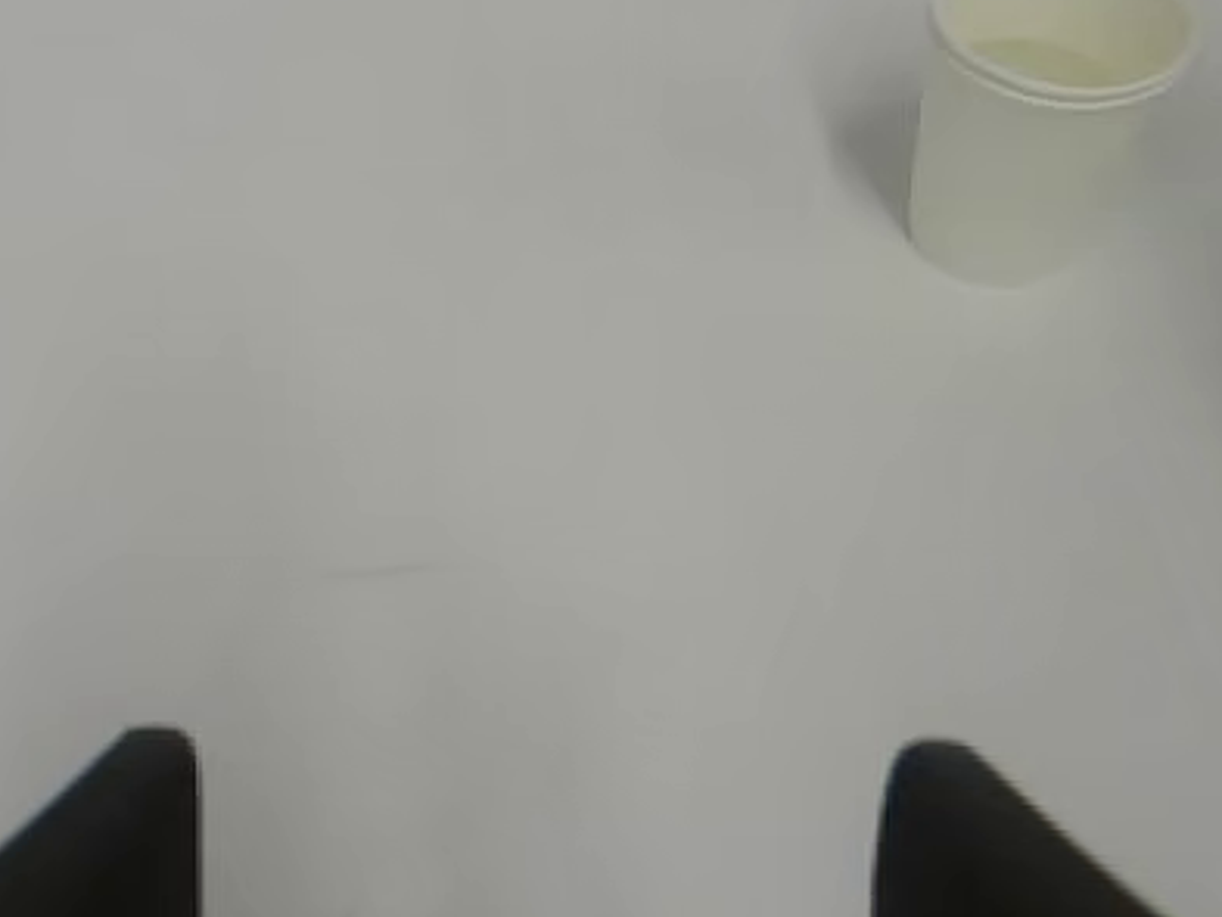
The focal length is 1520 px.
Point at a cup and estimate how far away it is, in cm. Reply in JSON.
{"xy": [1061, 35], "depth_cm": 46.2}
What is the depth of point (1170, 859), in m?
0.35
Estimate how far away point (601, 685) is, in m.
0.38
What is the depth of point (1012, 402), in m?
0.44
